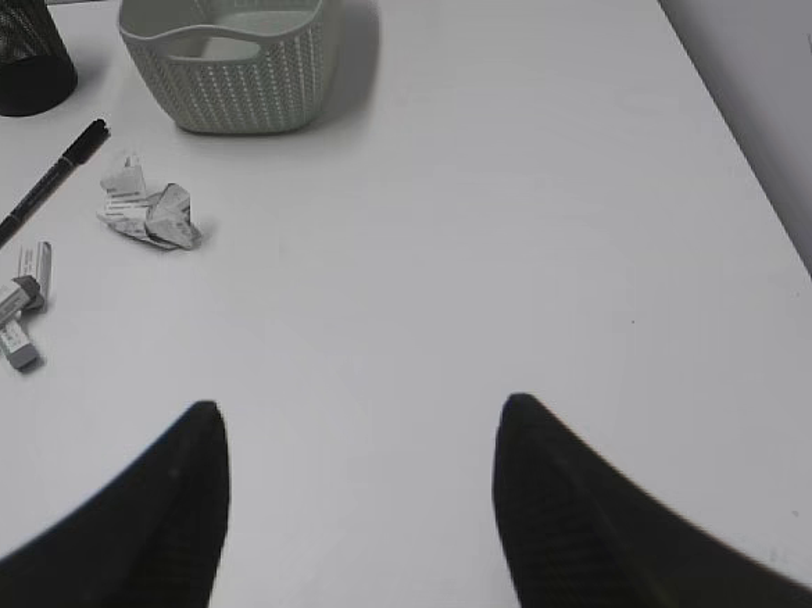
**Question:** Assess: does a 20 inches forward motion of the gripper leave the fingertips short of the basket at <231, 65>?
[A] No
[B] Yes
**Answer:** A

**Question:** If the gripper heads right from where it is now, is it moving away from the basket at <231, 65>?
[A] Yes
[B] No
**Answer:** A

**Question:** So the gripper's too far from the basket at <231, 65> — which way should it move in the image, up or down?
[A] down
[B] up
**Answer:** B

